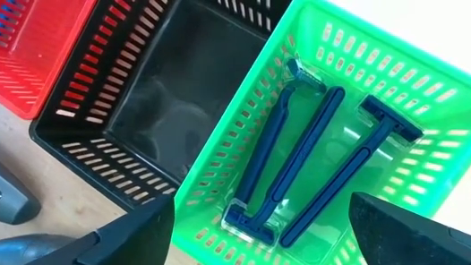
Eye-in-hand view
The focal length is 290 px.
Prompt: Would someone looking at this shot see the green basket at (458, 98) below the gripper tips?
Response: no

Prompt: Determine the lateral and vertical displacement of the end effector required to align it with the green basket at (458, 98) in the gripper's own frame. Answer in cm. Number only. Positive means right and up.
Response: [9.8, 3.4]

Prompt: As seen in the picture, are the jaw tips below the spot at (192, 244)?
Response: no

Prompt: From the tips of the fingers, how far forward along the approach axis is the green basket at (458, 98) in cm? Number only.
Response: 5.2

